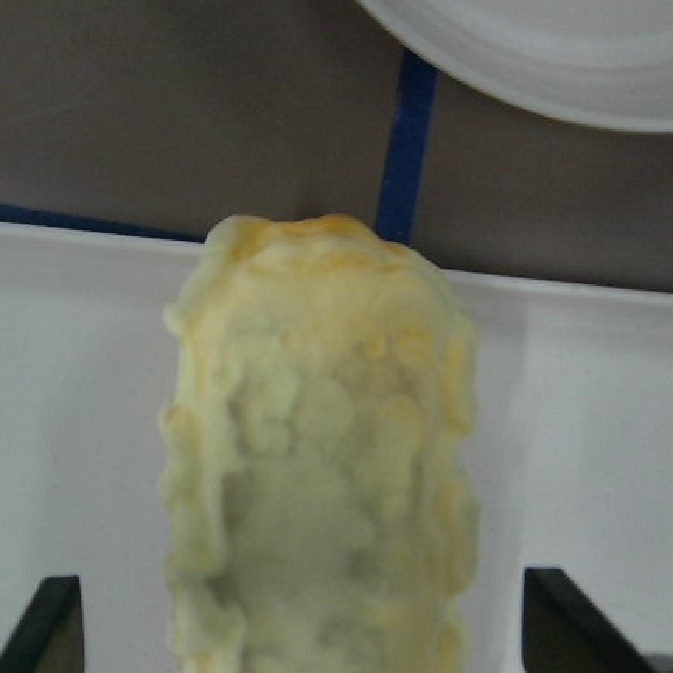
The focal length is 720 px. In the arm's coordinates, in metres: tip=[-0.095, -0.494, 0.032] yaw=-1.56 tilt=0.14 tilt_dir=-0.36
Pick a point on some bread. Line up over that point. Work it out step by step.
Bread: at (313, 467)
Going straight down, the gripper lands at: (297, 586)
Offset right in the image ≈ 0.002 m
Offset up in the image ≈ 0.029 m
Image right, in the arm's axes = (cos(yaw), sin(yaw)) = (cos(-1.56), sin(-1.56)) = (0.011, -1.000)
Image up, in the arm's axes = (-sin(yaw), cos(yaw)) = (1.000, 0.011)
Move = offset right * image right + offset up * image up = 0.002 * (0.011, -1.000) + 0.029 * (1.000, 0.011) = (0.029, -0.002) m
Target = tip + move = (-0.095, -0.494) + (0.029, -0.002) = (-0.066, -0.496) m
Distance to move = sqrt(0.029^2 + (-0.002)^2) = 0.029 m
Lined up before moving (within 0.02 m)? 0.029 >= 0.02, so no
